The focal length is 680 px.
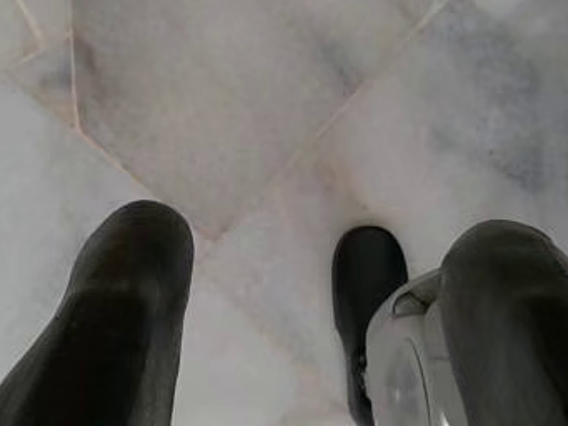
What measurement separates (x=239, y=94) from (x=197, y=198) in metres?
0.11

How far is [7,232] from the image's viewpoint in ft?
2.13

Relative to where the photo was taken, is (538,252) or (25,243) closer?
(538,252)

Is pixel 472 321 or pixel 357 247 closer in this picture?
pixel 472 321

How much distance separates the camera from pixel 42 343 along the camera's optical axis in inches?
2.72

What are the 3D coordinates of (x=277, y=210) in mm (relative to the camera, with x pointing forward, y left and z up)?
(645, 7, 2)

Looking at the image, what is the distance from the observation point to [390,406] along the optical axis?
36.9cm

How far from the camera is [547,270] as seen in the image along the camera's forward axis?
0.09m

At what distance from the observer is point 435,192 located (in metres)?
0.65

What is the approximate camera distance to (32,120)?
0.65 m

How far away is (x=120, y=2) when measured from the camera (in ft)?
2.12

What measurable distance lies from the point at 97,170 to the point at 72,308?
0.59m

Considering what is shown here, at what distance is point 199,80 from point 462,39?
0.25 meters

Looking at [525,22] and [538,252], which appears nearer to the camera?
[538,252]

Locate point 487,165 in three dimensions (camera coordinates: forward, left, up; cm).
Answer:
(64.6, -19.2, 4.5)

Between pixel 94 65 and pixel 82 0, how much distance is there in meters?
0.06

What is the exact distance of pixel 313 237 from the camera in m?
0.65

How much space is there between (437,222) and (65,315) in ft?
1.96

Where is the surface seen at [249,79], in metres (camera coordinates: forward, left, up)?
(0.645, 0.034, 0.127)

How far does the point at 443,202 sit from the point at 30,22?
0.43 metres

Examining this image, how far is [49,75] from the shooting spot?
64.6 centimetres
